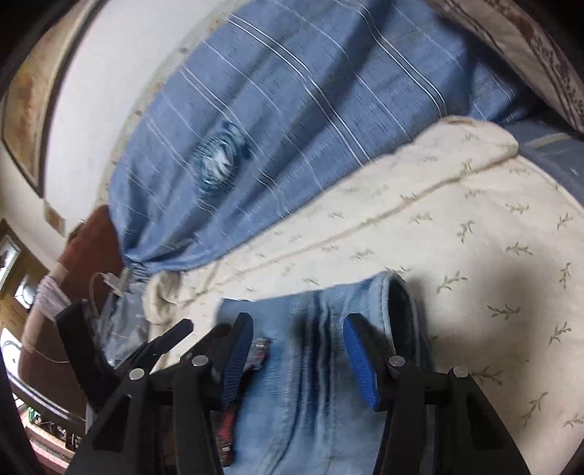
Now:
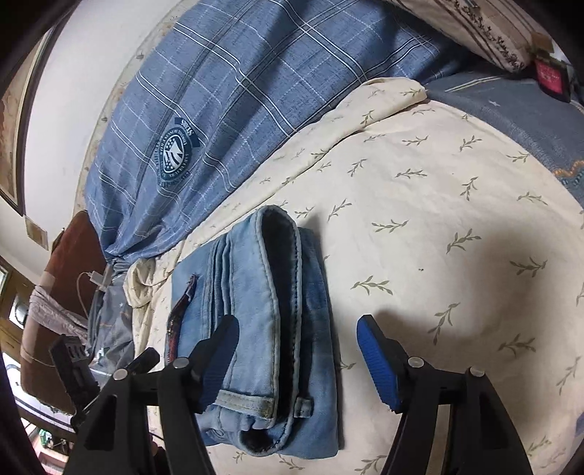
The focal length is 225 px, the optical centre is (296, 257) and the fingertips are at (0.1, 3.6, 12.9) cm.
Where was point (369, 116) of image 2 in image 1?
[468, 166]
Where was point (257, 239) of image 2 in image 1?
[382, 319]
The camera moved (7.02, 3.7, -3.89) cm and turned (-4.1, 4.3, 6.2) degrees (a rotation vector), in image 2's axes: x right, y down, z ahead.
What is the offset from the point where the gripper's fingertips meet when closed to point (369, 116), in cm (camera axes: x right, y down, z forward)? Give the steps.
Match in image 1: (468, 166)
Lens distortion: too large to triangulate
Depth ≈ 21.2 cm
Right of the camera ≈ 8.4 cm
Down from the camera ≈ -16.3 cm
Offset = (right, down, depth) - fingertips = (8.4, -16.3, 21.2) - (0.1, 3.6, 12.9) = (8.3, -19.9, 8.3) cm
Between the fingers? no
